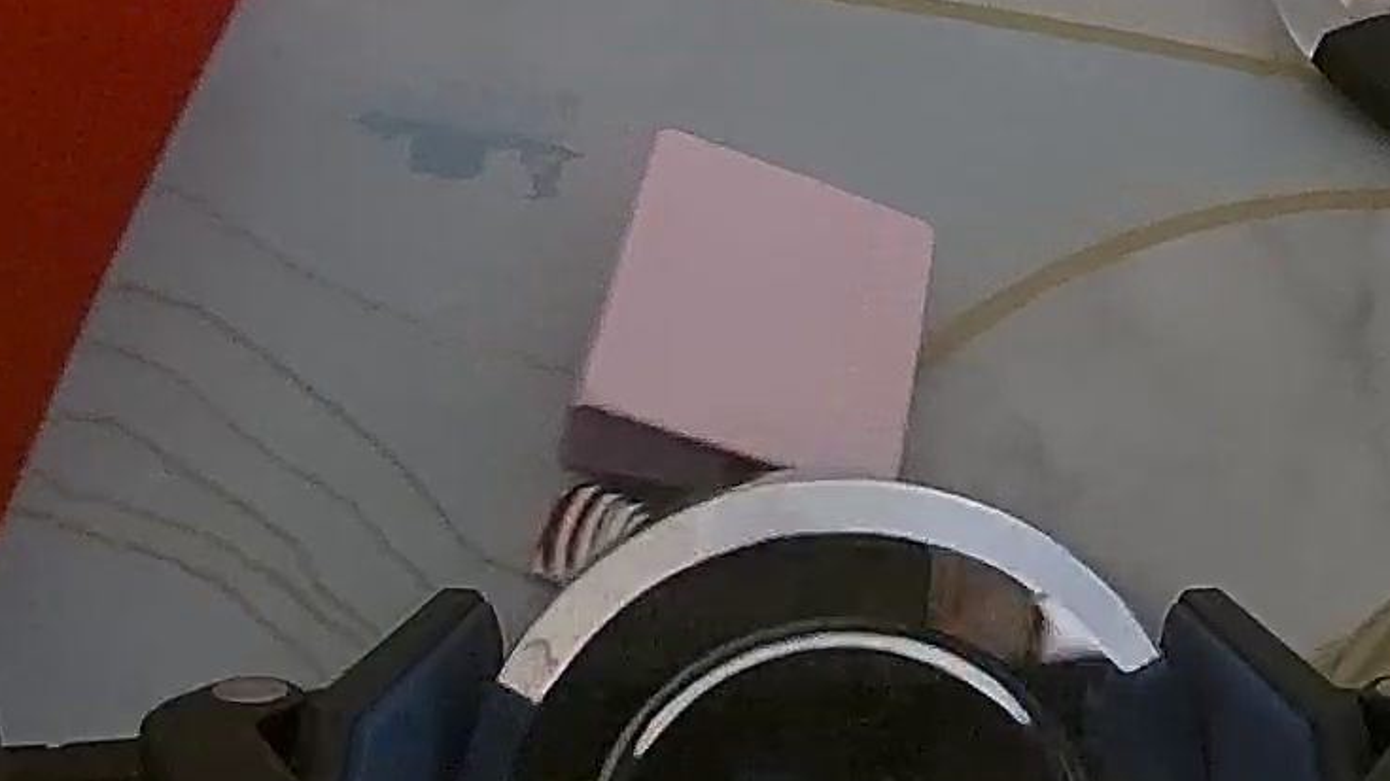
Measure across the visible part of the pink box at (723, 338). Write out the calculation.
Physical span ≈ 4.2 cm
Endpoints: (603, 299), (911, 400)
Span in pixels = √((911 - 603)² + (400 - 299)²) = 324 px
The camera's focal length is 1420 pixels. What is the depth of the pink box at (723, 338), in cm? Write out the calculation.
Distance = focal length · physical span / span in pixels = 1420 · 4.2 / 324 = 18.4 cm
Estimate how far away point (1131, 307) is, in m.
0.204
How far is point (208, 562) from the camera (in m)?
0.176
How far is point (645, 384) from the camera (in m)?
0.172
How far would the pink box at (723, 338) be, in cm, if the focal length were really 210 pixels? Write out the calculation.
Distance = focal length · physical span / span in pixels = 210 · 4.2 / 324 = 2.7 cm
